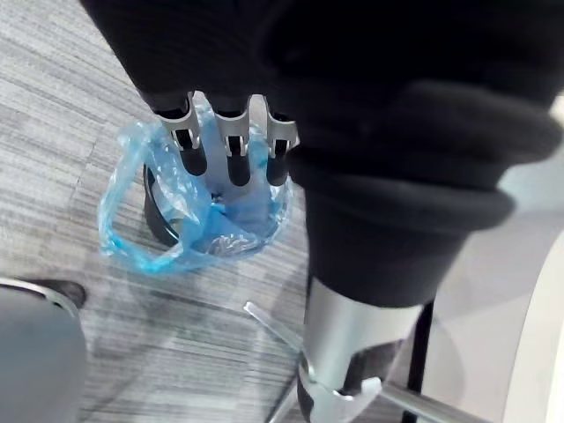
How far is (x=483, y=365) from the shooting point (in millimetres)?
789

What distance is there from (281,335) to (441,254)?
2.184 feet

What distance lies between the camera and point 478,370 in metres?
0.793

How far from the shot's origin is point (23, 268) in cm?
45.8

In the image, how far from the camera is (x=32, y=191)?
474 millimetres

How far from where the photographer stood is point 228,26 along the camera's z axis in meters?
0.054

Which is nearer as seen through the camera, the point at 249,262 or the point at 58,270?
the point at 58,270

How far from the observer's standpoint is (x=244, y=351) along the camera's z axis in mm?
641

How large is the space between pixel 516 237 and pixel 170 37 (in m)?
1.065

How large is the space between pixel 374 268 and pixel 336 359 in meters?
0.042

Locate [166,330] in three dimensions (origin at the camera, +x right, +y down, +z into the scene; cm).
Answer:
(-25.9, 23.3, 56.3)

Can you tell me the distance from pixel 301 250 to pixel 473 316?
2.021 feet

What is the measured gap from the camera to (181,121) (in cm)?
12.7

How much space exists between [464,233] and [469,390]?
102.9cm

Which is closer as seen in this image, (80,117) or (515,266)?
(80,117)

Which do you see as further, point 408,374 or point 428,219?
point 408,374

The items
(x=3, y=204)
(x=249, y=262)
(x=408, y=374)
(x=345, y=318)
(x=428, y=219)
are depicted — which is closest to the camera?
(x=428, y=219)

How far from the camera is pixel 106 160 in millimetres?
532

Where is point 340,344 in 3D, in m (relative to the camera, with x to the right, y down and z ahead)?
(0.017, 0.041, 0.087)

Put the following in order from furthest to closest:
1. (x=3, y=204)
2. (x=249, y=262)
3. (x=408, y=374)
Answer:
(x=408, y=374), (x=249, y=262), (x=3, y=204)

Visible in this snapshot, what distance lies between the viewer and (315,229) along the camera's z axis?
0.077 m

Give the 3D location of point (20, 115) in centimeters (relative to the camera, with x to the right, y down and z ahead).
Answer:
(-48.4, -18.8, 47.3)

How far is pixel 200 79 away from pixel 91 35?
688mm
